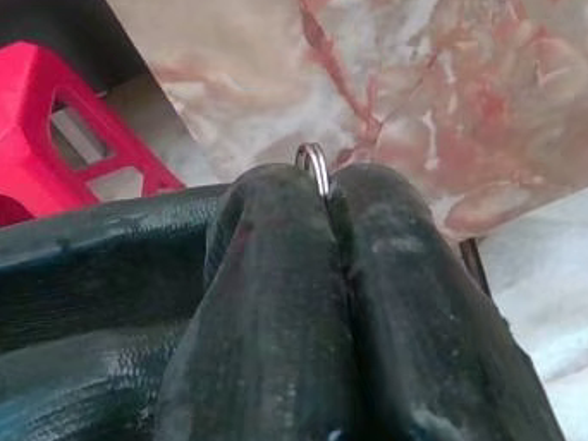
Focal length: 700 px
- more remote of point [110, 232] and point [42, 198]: point [42, 198]
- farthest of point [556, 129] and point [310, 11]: point [556, 129]
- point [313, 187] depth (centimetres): 9.5
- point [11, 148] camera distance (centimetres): 90.0
